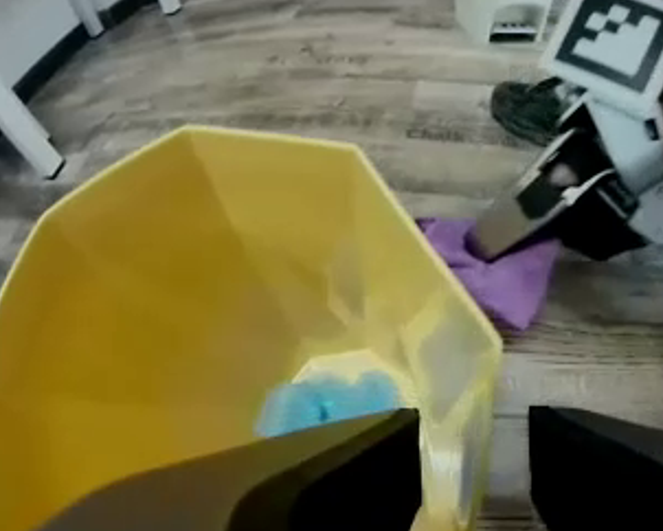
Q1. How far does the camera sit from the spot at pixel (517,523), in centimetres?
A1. Depth: 25.0 centimetres.

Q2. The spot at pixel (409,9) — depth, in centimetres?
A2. Roughly 78.0 centimetres.

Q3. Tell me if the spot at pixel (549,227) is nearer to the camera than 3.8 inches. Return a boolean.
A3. false

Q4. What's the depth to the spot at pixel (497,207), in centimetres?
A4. 17.7 centimetres.

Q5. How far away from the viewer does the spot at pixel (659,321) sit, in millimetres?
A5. 270 millimetres, roughly.

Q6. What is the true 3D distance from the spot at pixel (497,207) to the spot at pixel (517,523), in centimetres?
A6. 32.0 centimetres

